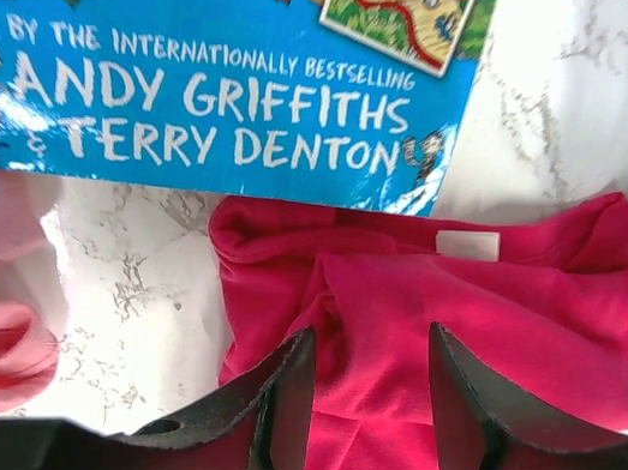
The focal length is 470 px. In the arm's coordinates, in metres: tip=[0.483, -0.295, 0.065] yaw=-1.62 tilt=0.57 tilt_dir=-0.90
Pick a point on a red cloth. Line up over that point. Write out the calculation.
Red cloth: at (554, 313)
Going straight down, the gripper lands at: (370, 335)
Error right in the picture ≈ 0.086 m
Error up in the picture ≈ -0.021 m, ignoring height (the point only appears above the landing spot because of the viewpoint)
Picture right, in the arm's axes = (cos(yaw), sin(yaw)) = (cos(-1.62), sin(-1.62)) = (-0.049, -0.999)
Picture up, in the arm's axes = (-sin(yaw), cos(yaw)) = (0.999, -0.049)
Move = error right × picture right + error up × picture up = 0.086 × (-0.049, -0.999) + (-0.021) × (0.999, -0.049) = (-0.025, -0.085) m
Target = tip + move = (0.483, -0.295) + (-0.025, -0.085) = (0.458, -0.380) m
Length of the move = √((-0.025)² + (-0.085)²) = 0.089 m
Lined up already (within 0.02 m)? 0.089 ≥ 0.02, so no
